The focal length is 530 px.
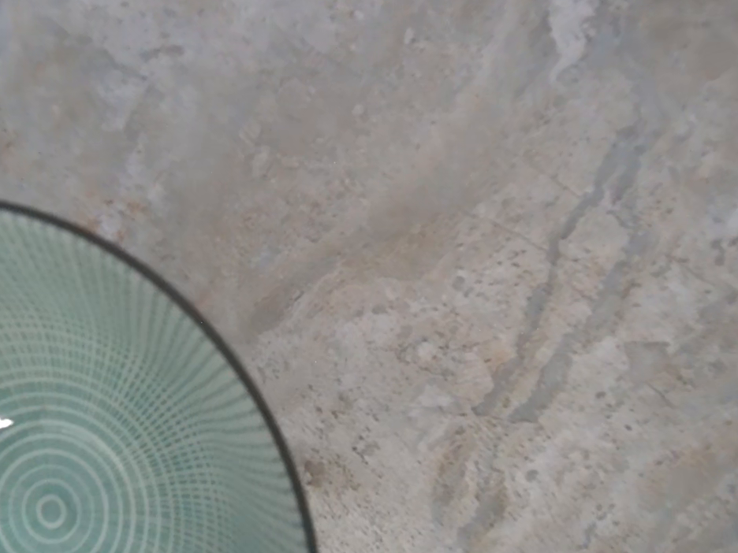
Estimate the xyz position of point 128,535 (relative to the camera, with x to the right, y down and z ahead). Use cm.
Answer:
(-5.4, 5.5, 10.6)

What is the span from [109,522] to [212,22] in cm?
11.3

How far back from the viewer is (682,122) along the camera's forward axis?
147mm

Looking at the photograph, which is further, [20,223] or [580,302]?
[580,302]

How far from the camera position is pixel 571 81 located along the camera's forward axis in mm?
143

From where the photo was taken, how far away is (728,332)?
0.145 meters

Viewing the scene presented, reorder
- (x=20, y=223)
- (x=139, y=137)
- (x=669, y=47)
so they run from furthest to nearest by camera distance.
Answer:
(x=669, y=47)
(x=139, y=137)
(x=20, y=223)

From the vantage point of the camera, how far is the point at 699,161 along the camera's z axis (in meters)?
0.147

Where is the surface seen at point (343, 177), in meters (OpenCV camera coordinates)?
(-0.008, -0.021, 0.132)

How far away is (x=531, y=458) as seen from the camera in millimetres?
134

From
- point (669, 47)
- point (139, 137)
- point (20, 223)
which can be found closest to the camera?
point (20, 223)

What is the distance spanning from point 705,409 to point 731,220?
0.041 metres

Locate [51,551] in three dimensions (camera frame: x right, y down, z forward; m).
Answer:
(-0.072, 0.059, 0.102)

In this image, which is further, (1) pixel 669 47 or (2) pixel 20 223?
(1) pixel 669 47

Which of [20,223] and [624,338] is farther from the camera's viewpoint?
[624,338]

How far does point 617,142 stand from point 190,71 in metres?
0.101

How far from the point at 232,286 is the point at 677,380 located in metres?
0.106

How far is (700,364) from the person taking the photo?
5.64 inches

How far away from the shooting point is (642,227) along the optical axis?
0.471ft

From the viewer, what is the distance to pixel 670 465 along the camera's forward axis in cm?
14.0

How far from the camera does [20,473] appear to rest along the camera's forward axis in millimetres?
102

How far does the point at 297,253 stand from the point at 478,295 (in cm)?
4.4

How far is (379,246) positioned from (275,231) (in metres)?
0.025
